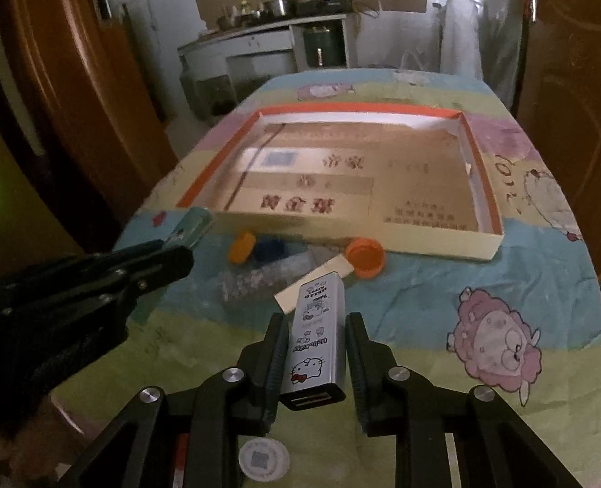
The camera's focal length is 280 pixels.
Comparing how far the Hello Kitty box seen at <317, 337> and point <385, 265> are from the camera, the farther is point <385, 265>.
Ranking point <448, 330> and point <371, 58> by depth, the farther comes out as point <371, 58>.
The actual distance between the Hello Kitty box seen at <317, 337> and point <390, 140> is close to 29 centimeters.
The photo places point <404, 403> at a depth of 6 centimeters.
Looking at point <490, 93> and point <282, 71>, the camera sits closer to point <490, 93>.
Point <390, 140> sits 32 centimeters from the camera.
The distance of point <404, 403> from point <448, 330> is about 13 centimeters.
